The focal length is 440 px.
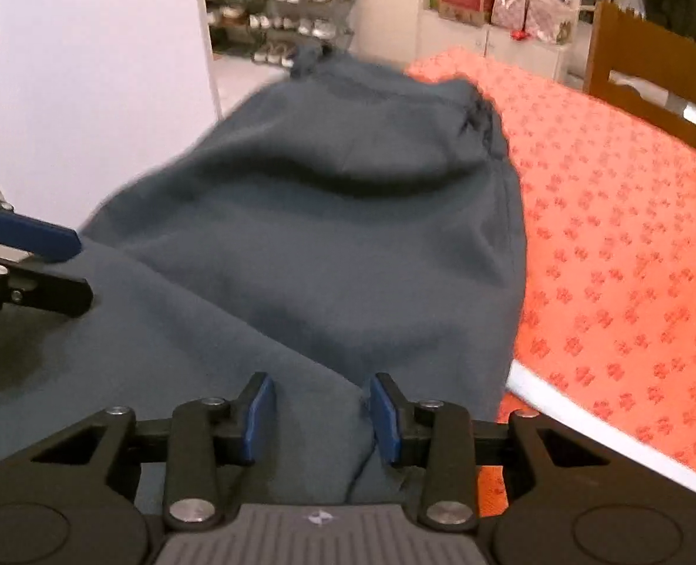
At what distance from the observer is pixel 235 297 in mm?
207

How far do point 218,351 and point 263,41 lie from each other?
3091mm

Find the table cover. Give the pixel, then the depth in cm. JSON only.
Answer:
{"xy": [629, 249], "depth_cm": 29.4}

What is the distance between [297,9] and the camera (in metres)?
2.390

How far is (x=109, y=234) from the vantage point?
238mm

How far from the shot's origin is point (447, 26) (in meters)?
2.041

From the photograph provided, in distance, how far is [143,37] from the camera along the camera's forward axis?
1.197m

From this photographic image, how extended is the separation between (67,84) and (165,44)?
15.36 inches

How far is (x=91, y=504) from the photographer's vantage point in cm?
5.1

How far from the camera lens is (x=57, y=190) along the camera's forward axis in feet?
3.980

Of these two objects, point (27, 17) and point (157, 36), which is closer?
point (27, 17)

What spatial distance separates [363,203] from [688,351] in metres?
0.243

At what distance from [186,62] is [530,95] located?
1.366 meters

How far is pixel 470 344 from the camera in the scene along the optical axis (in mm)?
169

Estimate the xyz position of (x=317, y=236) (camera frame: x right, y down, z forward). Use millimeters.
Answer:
(-16, -24, 229)

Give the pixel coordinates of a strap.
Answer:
[629,448]

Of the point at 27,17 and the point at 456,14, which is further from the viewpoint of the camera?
the point at 456,14

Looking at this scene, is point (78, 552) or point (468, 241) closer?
point (78, 552)

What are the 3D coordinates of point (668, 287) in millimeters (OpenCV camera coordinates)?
(244, 4, 270)
